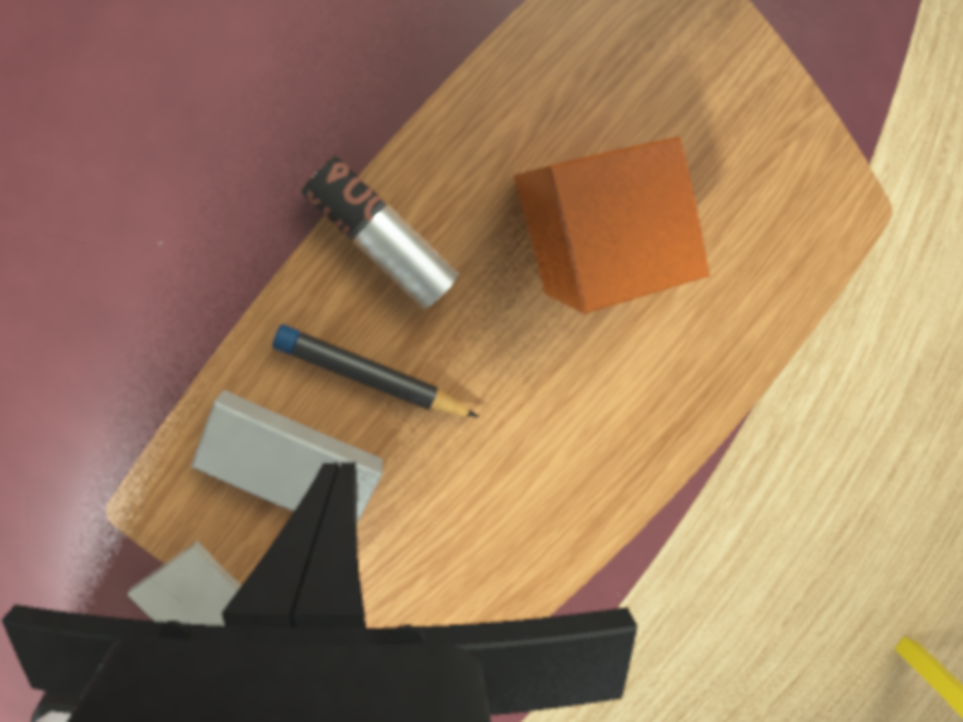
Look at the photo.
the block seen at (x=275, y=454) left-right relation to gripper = Left
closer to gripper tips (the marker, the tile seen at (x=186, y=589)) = The marker
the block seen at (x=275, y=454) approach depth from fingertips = 3 in
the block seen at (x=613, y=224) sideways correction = Right: 4 in
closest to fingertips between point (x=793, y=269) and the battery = The battery
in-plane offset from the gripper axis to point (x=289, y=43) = Left: 1 in, up: 6 in
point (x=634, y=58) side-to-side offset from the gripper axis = Right: 5 in
